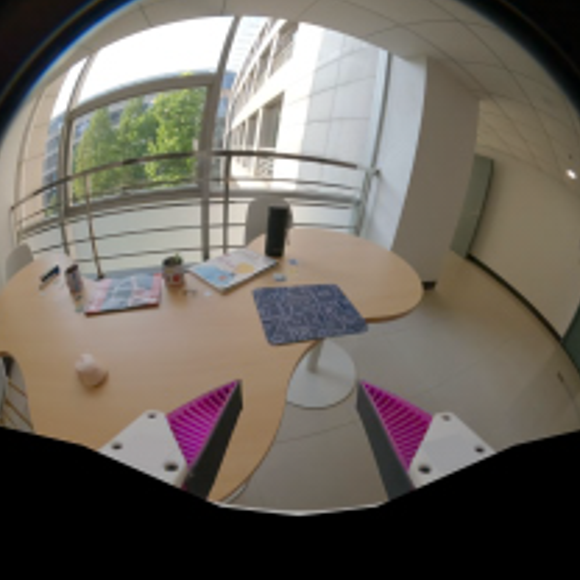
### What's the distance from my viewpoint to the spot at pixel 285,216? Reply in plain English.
About 0.93 meters from the camera.

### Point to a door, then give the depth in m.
478,207, 3.48 meters

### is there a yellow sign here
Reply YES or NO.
NO

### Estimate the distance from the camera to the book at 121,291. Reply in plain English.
Somewhere near 0.68 meters.

